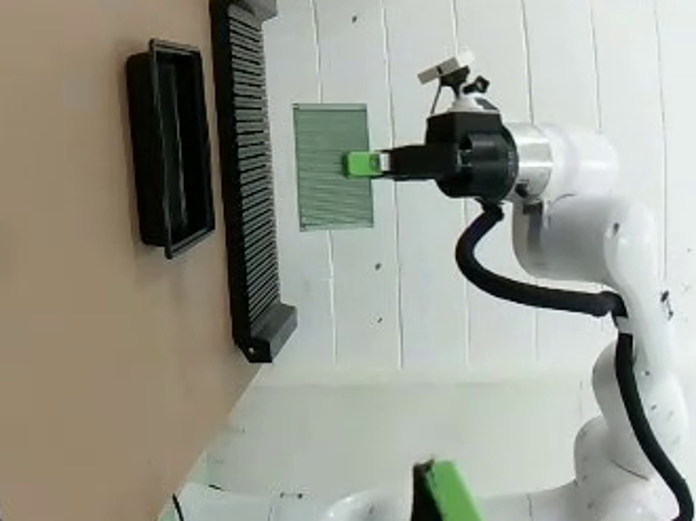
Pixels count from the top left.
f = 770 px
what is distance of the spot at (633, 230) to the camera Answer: About 29.7 inches
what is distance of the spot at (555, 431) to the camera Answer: About 84.1 inches
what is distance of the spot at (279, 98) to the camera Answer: About 81.4 inches
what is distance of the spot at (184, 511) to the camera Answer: About 41.6 inches
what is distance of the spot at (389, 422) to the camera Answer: About 85.8 inches
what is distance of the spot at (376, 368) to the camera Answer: About 85.8 inches
